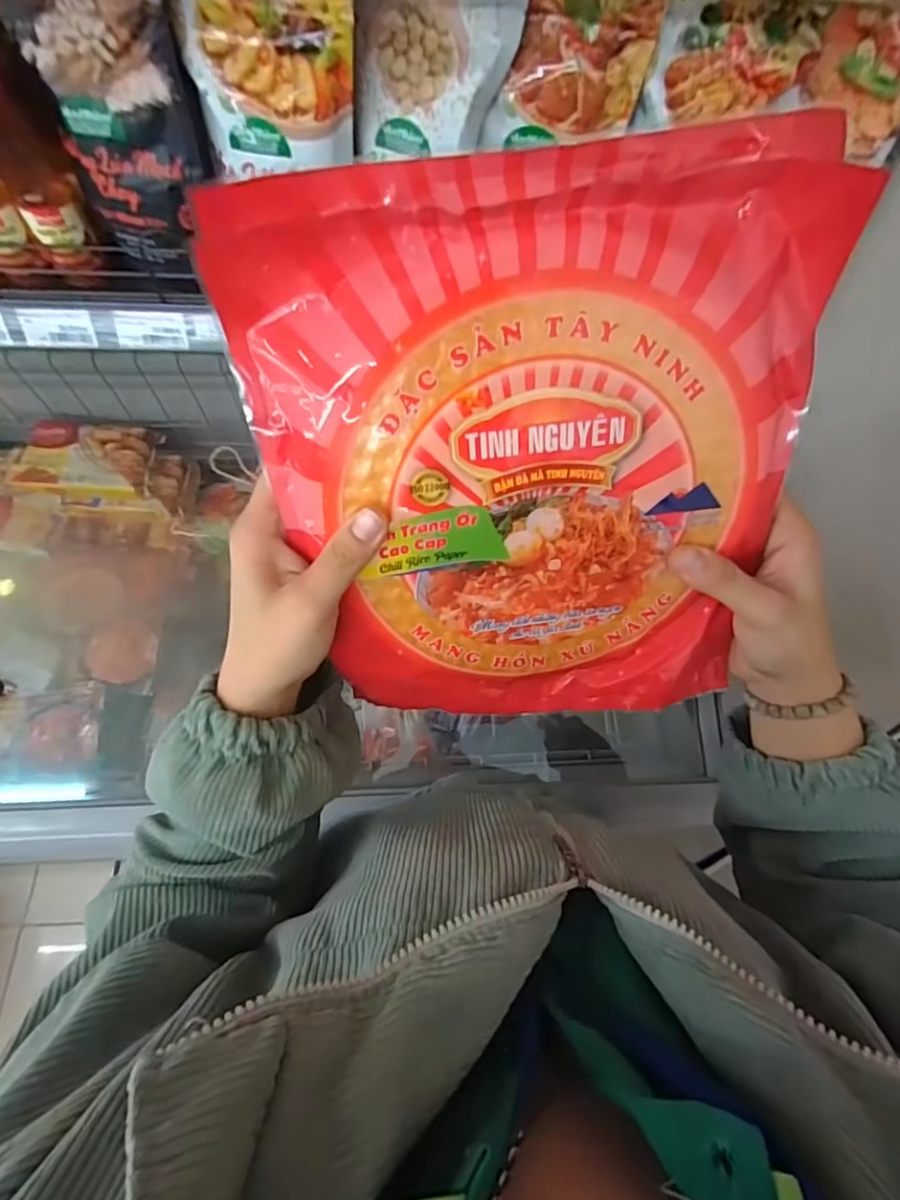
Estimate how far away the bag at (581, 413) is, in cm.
26.4
